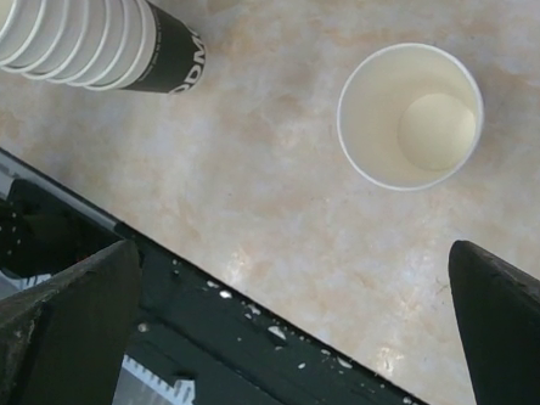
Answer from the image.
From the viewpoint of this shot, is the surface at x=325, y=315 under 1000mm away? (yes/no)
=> Yes.
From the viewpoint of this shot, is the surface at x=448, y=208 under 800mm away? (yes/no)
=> Yes.
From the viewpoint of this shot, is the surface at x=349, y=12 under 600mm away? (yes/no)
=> Yes.
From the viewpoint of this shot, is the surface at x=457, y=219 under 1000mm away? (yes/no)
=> Yes.
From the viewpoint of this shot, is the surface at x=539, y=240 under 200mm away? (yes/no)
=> No.
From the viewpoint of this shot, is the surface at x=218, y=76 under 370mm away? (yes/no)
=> No.
